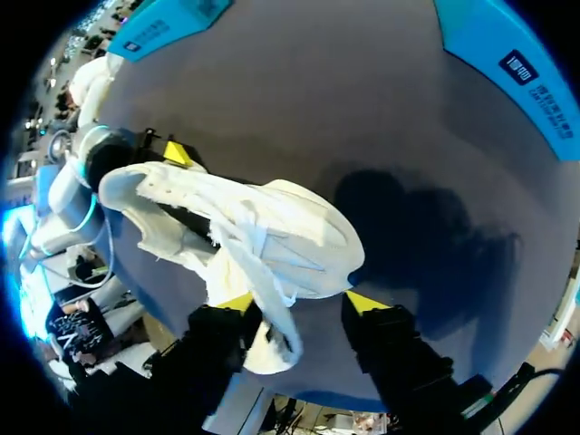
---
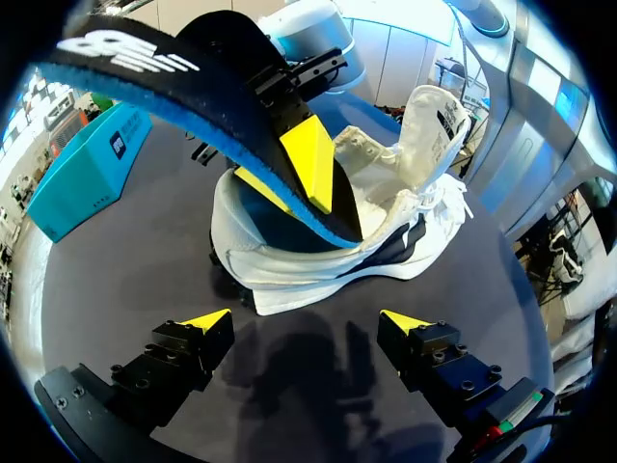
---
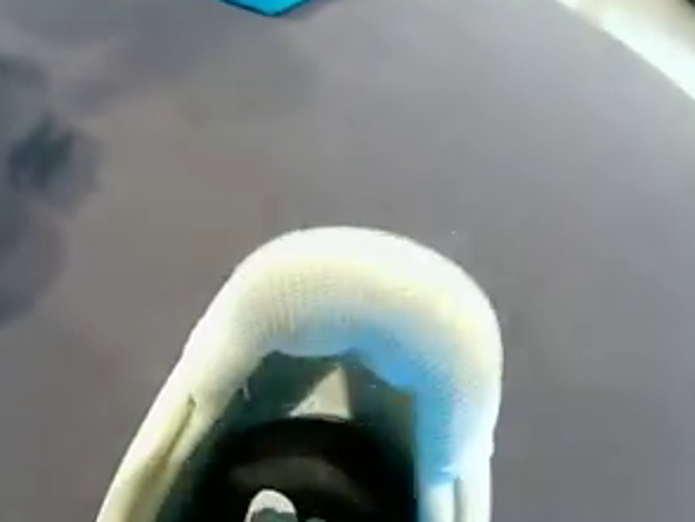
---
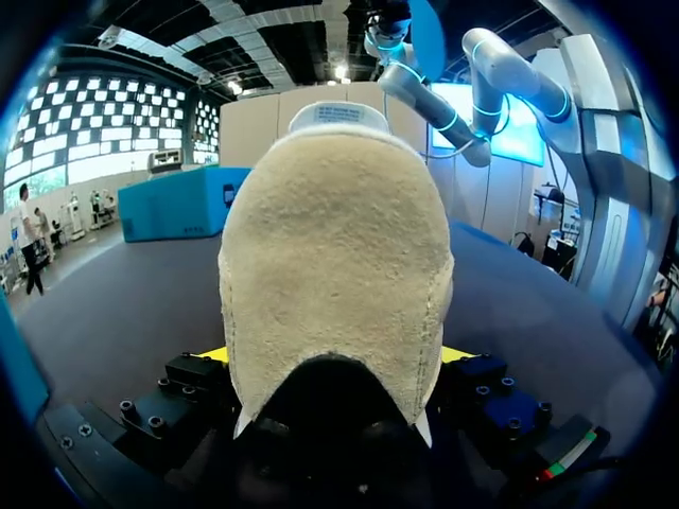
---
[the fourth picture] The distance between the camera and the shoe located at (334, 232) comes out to 2.0 inches.
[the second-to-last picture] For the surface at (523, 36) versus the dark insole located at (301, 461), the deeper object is the surface at (523, 36).
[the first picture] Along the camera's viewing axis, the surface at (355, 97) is 6.6 inches out.
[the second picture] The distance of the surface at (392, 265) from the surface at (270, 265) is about 4.6 inches.
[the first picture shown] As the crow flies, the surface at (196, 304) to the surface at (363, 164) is 12.6 inches.
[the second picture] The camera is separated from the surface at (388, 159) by 6.3 inches.
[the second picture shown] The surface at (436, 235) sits 6.9 inches from the camera.
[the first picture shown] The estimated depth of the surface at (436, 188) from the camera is 6.5 inches.
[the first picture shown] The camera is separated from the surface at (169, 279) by 10.5 inches.
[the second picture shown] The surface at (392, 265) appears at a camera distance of 7.1 inches.
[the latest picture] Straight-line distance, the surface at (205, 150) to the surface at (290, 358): 265.1 inches.
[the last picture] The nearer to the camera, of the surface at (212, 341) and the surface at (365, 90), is the surface at (212, 341).
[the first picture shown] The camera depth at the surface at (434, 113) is 5.9 inches.
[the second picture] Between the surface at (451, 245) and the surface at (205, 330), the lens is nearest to the surface at (205, 330).
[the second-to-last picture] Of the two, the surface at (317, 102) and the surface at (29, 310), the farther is the surface at (317, 102).
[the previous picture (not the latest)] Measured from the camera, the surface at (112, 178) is 8.3 inches away.
